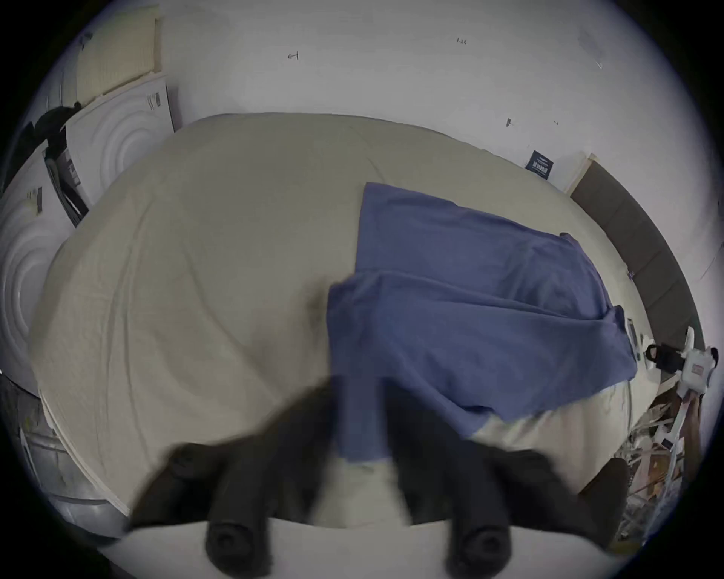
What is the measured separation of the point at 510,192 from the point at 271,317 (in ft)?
2.066

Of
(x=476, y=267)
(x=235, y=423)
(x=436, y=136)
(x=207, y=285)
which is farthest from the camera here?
(x=436, y=136)

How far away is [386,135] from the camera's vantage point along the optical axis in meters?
0.524

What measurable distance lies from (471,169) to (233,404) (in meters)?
0.687

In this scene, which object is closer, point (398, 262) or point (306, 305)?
point (306, 305)

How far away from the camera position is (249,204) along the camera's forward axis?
10.08 inches

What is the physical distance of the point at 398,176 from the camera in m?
0.352

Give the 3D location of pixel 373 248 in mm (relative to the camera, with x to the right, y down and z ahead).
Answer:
(12, -48, 237)

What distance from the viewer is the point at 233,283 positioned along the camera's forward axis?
7.47 inches

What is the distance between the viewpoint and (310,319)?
0.183 m

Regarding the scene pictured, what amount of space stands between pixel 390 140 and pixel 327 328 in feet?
1.819

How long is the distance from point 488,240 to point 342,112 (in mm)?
852

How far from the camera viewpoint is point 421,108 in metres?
0.673

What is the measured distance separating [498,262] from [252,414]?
0.326 meters

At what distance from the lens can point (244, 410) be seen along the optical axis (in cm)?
13.5

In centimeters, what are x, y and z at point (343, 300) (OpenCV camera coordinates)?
(-1.7, 0.9, 18.8)

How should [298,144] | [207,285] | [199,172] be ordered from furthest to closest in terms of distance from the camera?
1. [298,144]
2. [199,172]
3. [207,285]

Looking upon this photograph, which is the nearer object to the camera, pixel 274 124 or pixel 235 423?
pixel 235 423

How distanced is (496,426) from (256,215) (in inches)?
13.97

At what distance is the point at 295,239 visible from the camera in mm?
230

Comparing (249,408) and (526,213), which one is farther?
(526,213)

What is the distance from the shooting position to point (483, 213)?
1.001 ft

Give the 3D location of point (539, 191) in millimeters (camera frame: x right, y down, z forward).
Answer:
(670, -375, 569)
